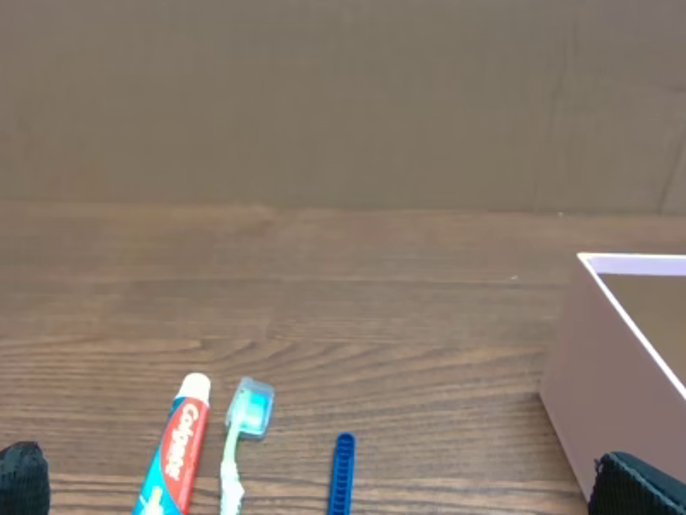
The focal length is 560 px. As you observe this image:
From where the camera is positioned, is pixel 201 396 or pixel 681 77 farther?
pixel 681 77

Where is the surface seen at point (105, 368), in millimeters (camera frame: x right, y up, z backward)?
(-161, -75, -367)

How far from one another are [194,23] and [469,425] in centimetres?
43.2

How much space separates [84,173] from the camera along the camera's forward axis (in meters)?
0.596

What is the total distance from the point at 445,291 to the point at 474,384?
0.378ft

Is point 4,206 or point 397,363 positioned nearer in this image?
point 397,363

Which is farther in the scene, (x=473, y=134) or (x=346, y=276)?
(x=473, y=134)

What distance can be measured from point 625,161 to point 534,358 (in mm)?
318

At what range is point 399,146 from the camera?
59.0cm

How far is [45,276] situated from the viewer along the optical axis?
47.0 centimetres

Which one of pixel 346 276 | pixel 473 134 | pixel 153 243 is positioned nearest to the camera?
pixel 346 276

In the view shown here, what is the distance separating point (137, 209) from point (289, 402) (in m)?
0.347

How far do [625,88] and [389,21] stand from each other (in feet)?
0.812

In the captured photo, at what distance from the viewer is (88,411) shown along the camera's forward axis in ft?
1.090

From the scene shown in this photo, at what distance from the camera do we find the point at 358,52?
54.3 centimetres

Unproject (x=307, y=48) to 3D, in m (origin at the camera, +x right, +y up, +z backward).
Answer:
(-0.035, 0.200, -0.539)

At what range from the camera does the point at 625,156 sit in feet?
1.977

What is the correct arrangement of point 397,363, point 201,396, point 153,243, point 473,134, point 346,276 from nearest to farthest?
point 201,396, point 397,363, point 346,276, point 153,243, point 473,134

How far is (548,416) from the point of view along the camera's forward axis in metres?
0.346

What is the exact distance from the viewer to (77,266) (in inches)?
19.15

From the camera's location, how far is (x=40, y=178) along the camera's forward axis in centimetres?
59.7

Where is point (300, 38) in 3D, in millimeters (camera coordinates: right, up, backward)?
(-41, 209, -535)

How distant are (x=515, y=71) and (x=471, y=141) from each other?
7.9 cm
